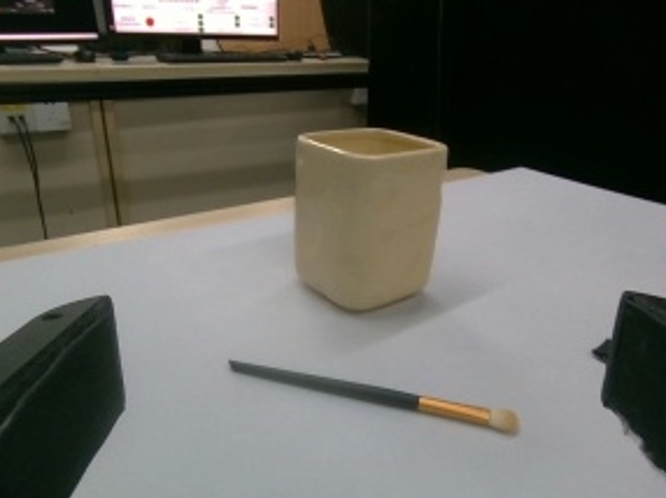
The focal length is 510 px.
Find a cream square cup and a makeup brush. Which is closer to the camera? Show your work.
Cream square cup: at (369, 168), depth ≈ 29.8 cm
Makeup brush: at (499, 420), depth ≈ 24.9 cm
Compare the depths: 24.9 < 29.8
Answer: makeup brush
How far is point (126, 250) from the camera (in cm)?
42.9
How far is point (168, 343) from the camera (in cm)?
30.7
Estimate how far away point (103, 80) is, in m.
1.022
